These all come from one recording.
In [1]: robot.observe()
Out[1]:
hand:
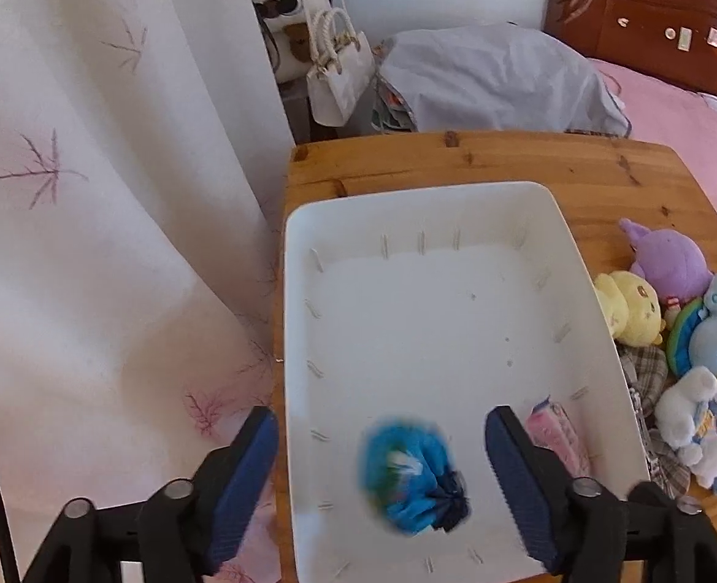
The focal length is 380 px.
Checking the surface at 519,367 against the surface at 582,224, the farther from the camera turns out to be the surface at 582,224.
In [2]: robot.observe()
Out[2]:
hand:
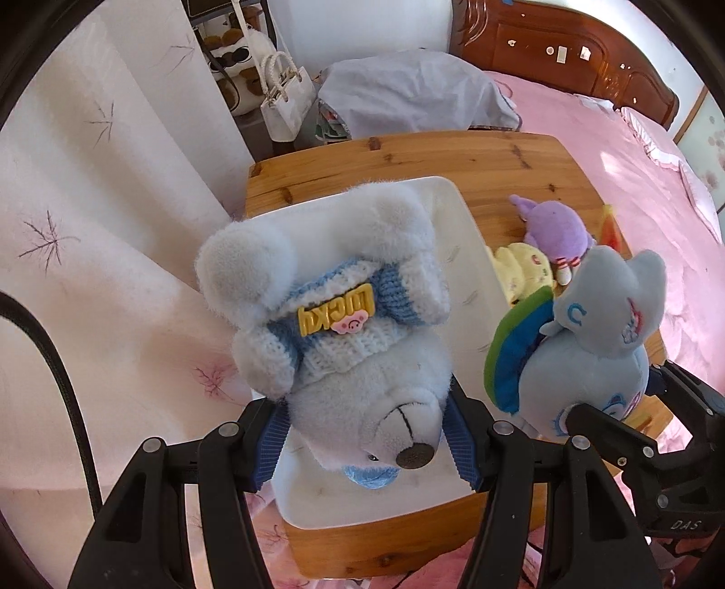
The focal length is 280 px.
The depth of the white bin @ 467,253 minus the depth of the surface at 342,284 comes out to 22.0 centimeters.
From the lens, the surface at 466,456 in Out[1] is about 25.6 centimeters away.
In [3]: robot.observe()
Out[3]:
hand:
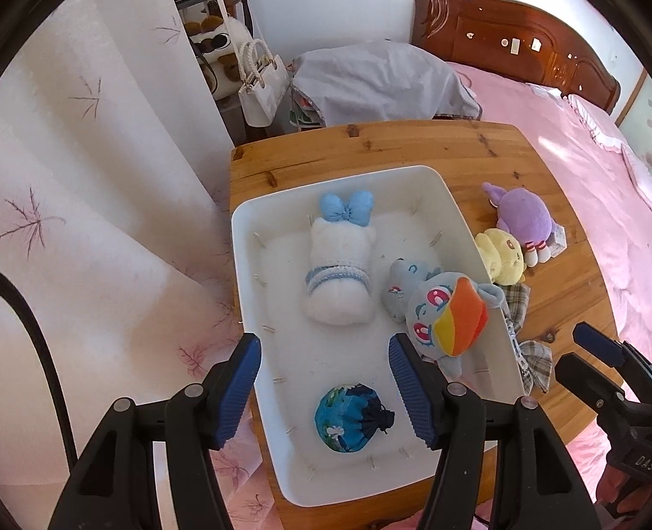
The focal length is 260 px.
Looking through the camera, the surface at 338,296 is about 25.4 centimeters away.
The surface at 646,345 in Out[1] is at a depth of 26.1 centimeters.
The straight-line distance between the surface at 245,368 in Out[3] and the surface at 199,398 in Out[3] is 2.5 centimeters.
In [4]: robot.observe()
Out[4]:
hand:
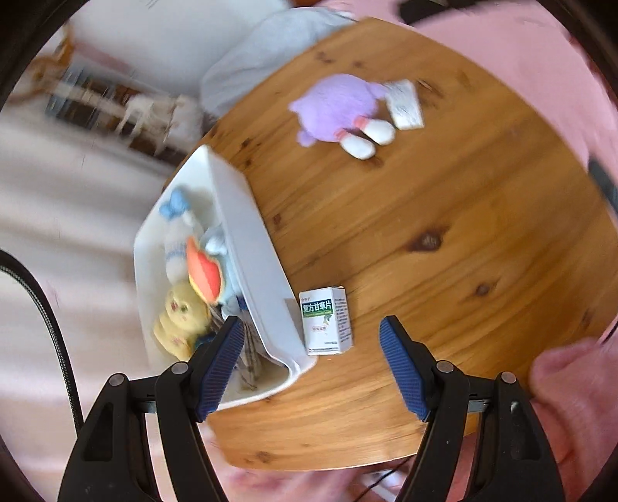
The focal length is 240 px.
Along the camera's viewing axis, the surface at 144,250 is 37.5 centimeters out.
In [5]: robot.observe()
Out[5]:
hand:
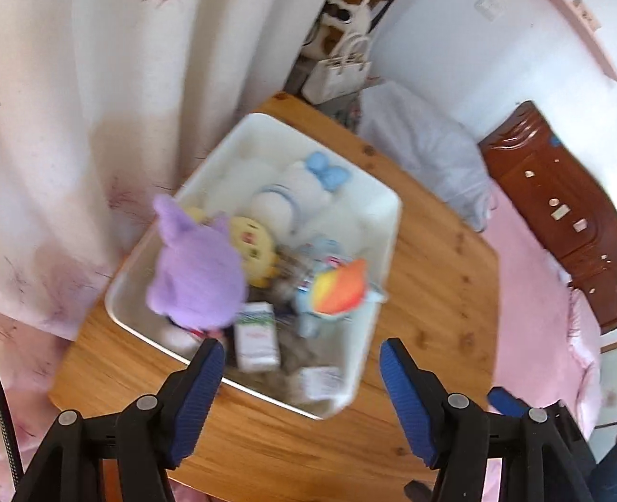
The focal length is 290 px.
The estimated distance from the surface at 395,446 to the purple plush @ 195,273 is 36.7 centimeters.
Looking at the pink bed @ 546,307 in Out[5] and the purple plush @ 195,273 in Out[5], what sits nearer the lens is the purple plush.
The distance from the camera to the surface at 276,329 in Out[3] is 29.1 centimeters.
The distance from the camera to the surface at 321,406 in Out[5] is 25.7 centimeters.
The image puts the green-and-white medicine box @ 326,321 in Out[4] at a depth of 21.8 centimeters.
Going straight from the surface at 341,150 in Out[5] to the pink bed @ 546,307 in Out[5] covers 107.6 centimeters.
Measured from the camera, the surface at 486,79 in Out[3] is 57.3 centimeters away.
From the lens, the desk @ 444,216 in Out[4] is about 21.4 centimeters away.
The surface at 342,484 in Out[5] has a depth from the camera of 29.3 centimeters.
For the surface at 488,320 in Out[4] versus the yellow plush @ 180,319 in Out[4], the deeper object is the yellow plush @ 180,319 in Out[4].
